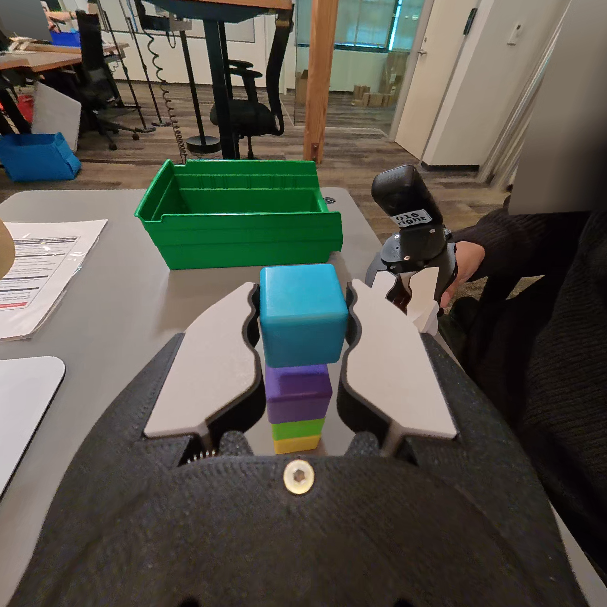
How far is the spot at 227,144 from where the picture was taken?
155.3 centimeters
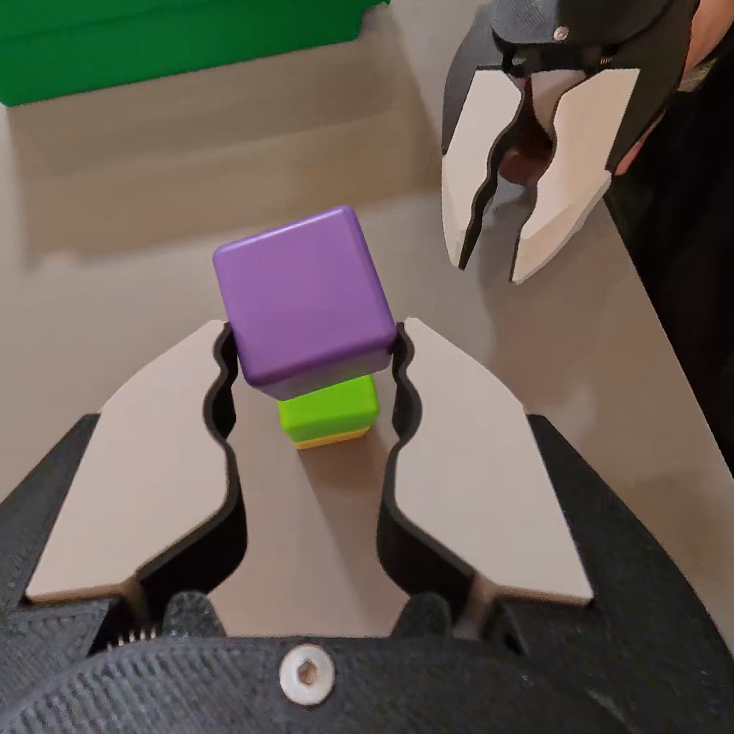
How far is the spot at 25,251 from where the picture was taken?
27.8 centimeters
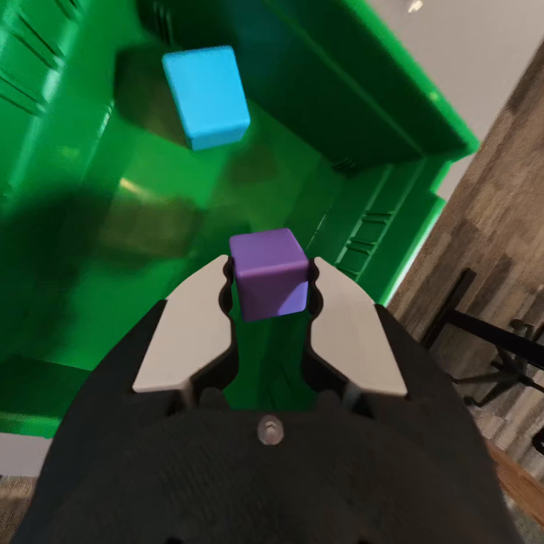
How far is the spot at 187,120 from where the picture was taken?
13.6 centimeters
